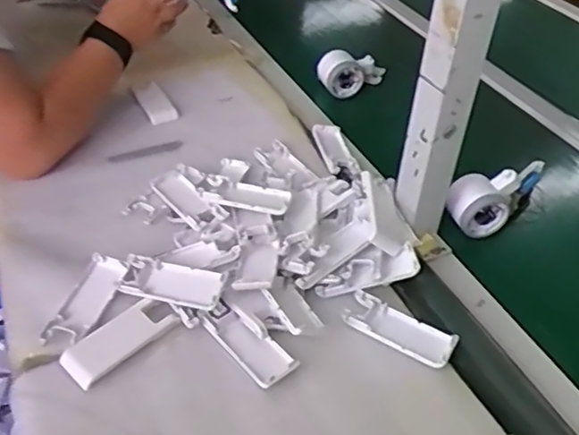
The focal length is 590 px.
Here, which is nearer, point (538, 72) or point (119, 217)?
point (119, 217)

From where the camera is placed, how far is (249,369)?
51.4 centimetres

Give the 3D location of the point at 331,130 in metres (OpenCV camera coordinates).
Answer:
(0.058, -0.119, 0.800)

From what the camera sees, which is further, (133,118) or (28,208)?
(133,118)

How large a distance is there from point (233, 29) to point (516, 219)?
23.43 inches

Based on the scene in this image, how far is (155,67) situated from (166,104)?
0.118 m

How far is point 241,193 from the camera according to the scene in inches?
25.55

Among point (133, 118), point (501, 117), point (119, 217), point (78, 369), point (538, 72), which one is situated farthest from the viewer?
point (538, 72)

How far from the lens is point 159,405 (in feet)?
1.711

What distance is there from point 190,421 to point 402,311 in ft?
0.738

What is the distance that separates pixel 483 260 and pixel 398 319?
19.0 centimetres

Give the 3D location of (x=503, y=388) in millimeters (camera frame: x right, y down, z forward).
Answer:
(185, 148, 508)

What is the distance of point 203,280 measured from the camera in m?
0.546

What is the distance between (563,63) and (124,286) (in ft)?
6.331

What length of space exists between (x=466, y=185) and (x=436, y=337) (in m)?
0.204

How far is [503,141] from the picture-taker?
0.736 meters

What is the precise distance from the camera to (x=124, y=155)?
0.729 meters

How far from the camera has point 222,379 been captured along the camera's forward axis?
1.715ft

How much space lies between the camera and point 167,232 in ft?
2.059

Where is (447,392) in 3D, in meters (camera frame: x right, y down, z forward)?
(0.135, 0.150, 0.502)

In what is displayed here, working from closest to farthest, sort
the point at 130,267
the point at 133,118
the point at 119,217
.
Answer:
the point at 130,267
the point at 119,217
the point at 133,118

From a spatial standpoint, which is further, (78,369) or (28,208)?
(28,208)

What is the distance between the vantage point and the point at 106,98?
0.814 metres
